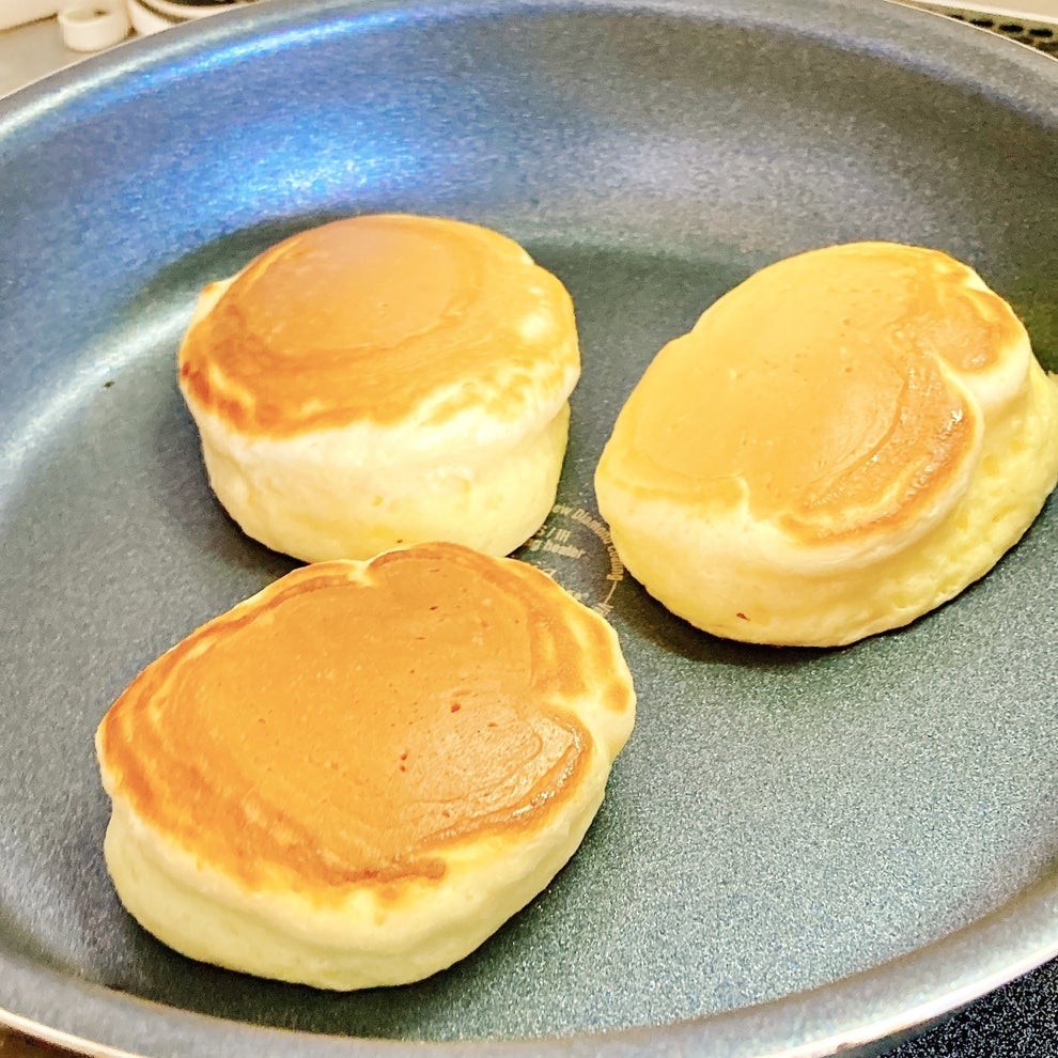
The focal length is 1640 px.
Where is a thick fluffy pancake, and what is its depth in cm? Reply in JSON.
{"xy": [361, 765], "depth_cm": 29.4}
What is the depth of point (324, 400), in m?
0.35
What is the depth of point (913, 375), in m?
0.34
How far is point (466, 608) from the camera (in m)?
0.32
